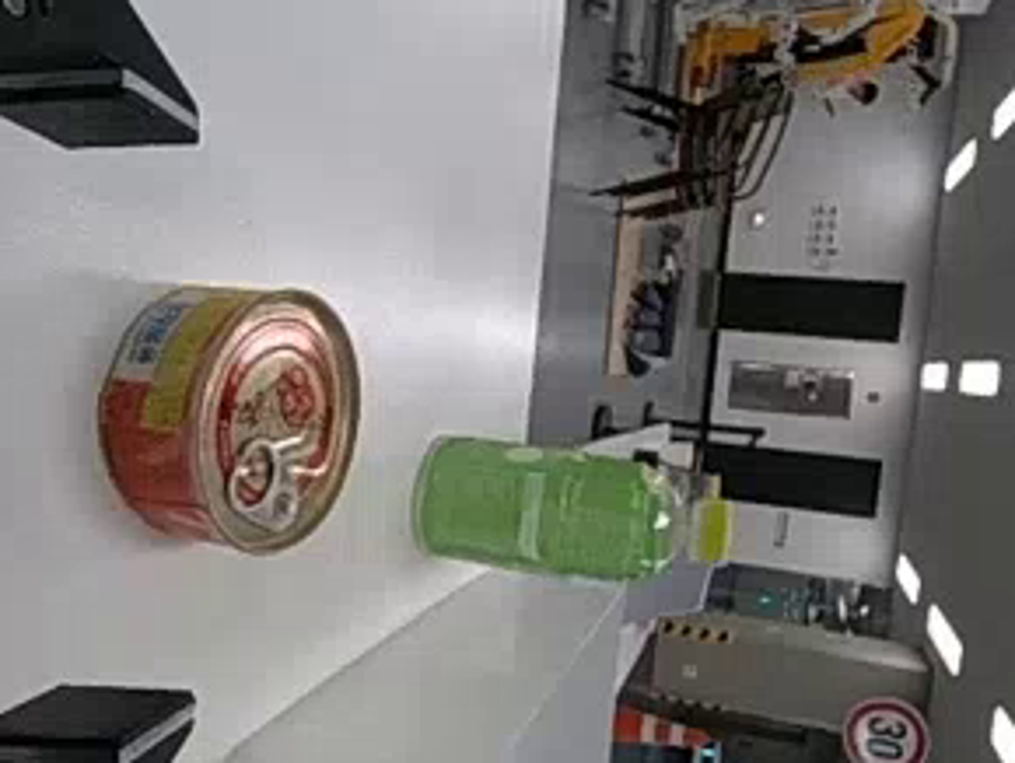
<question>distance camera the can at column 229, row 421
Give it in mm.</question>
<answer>Around 196 millimeters.</answer>
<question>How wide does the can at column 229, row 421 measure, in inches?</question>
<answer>Around 2.9 inches.</answer>
